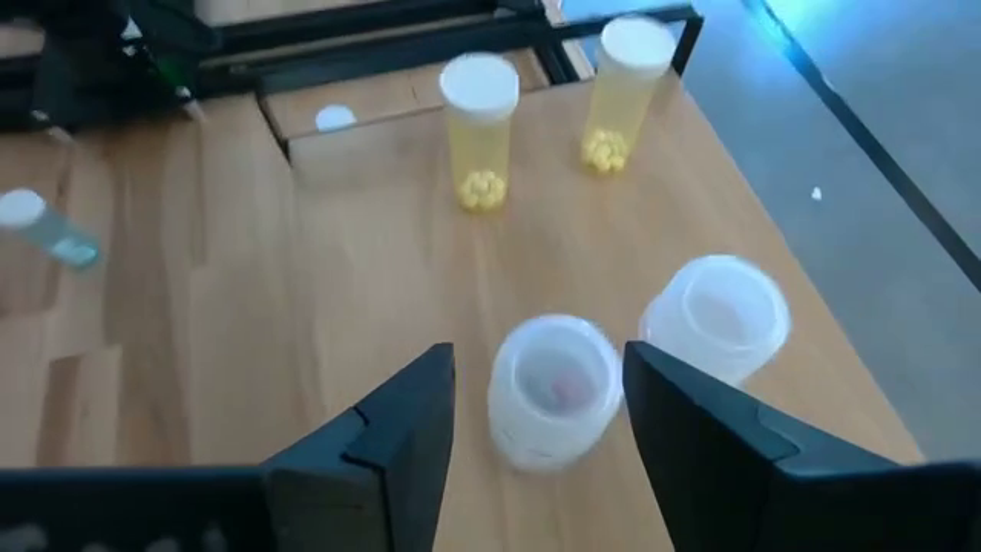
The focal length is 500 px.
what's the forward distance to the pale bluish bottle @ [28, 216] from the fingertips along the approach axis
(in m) 0.203 m
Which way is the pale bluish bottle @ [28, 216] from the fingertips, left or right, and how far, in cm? 30.6 cm left
